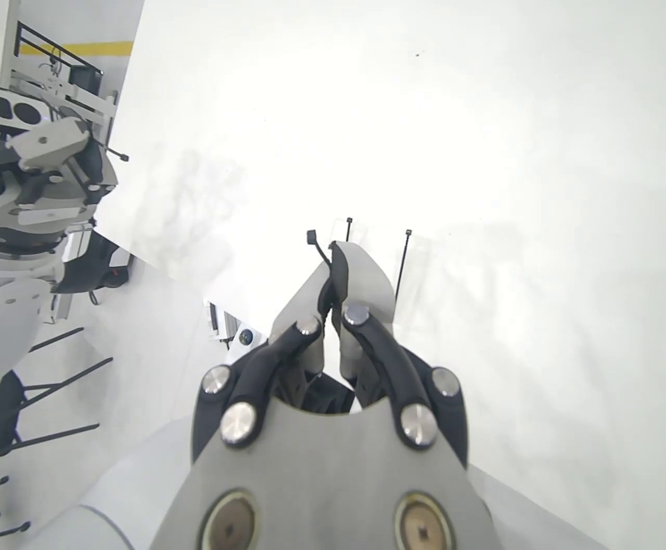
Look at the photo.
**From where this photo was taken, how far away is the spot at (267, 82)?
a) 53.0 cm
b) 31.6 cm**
b) 31.6 cm

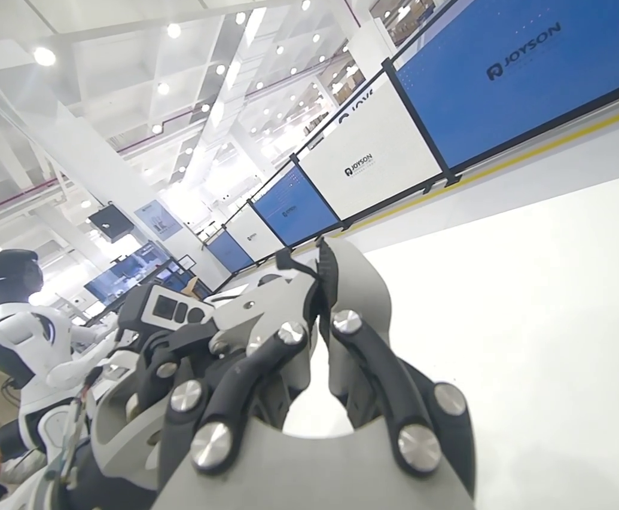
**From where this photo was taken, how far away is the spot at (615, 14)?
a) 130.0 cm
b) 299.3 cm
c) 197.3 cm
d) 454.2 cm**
a) 130.0 cm

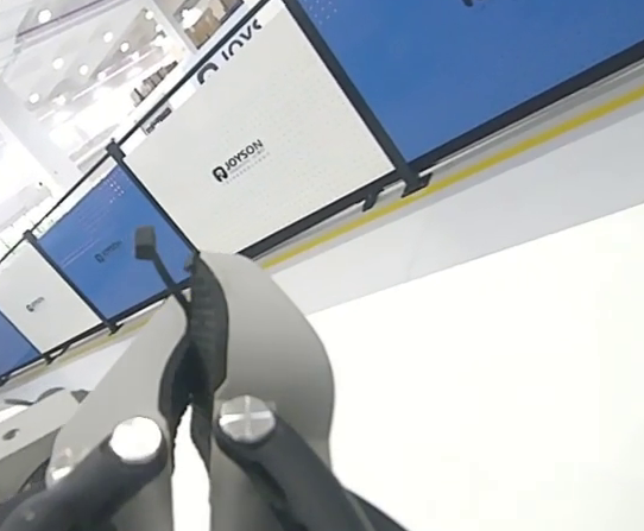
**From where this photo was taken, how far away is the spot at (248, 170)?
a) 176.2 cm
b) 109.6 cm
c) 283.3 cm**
c) 283.3 cm

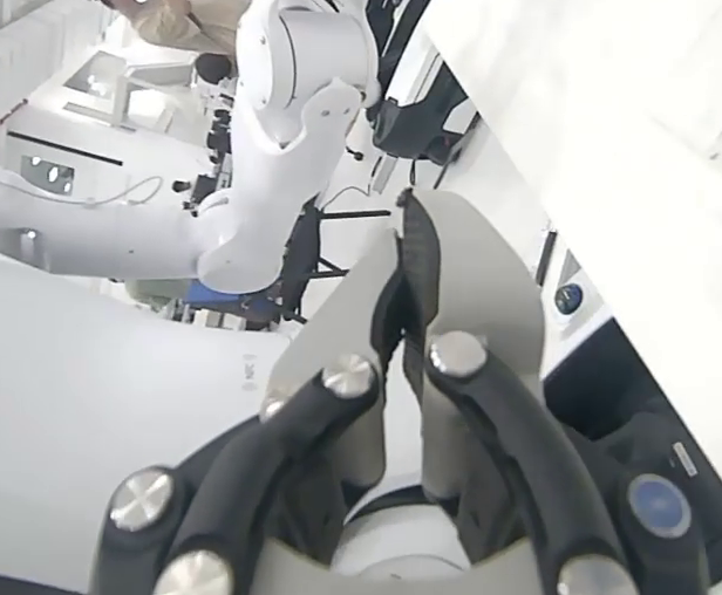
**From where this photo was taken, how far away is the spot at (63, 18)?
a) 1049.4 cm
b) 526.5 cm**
b) 526.5 cm

